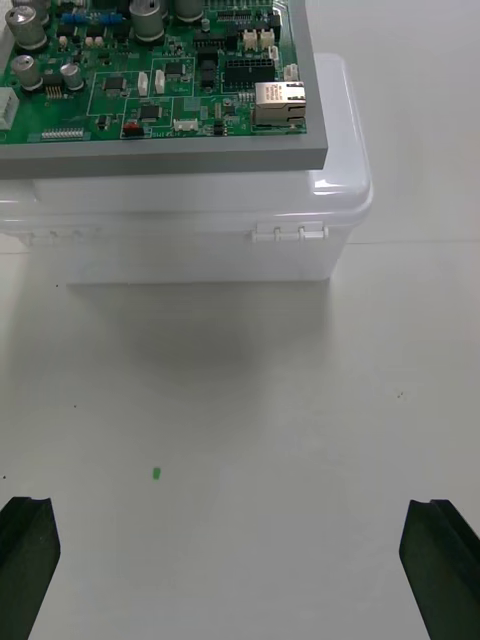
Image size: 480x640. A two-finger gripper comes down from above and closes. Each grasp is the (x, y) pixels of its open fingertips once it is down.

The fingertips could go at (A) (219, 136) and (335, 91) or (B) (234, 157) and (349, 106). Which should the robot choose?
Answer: A

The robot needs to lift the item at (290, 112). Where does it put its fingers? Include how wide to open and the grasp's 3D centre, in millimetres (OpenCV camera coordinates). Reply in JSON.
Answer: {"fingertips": [[226, 112], [331, 113]], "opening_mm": 54, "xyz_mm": [23, -108, 203]}

